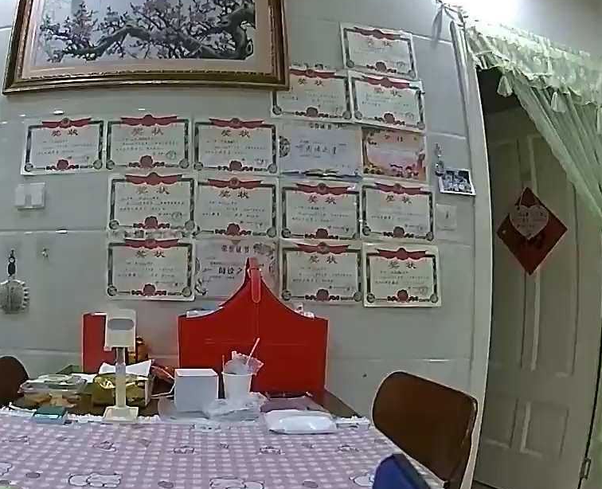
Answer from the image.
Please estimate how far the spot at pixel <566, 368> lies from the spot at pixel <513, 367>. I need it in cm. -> About 32.5 centimetres apart.
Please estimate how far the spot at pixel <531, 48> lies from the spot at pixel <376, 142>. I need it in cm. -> About 93.7 centimetres apart.
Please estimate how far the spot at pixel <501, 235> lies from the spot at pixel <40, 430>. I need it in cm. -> About 234.8 centimetres apart.
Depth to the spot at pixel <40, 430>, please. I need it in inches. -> Around 30.6 inches.
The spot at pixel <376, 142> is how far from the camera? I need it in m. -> That's 1.647 metres.
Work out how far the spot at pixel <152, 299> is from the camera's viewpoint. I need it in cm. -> Depth: 145.4 centimetres.
